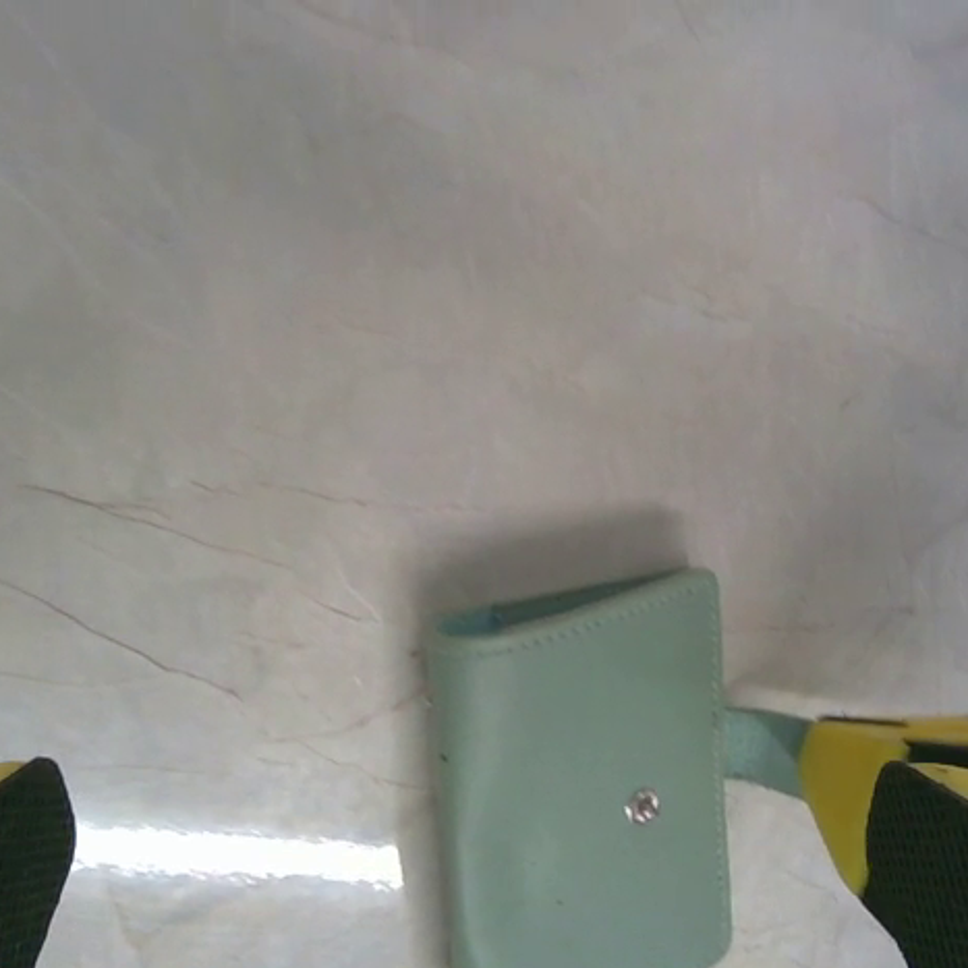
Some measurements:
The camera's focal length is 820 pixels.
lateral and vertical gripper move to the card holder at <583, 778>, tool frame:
right: 2.7 centimetres, down: 6.8 centimetres
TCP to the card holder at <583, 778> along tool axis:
7.3 centimetres
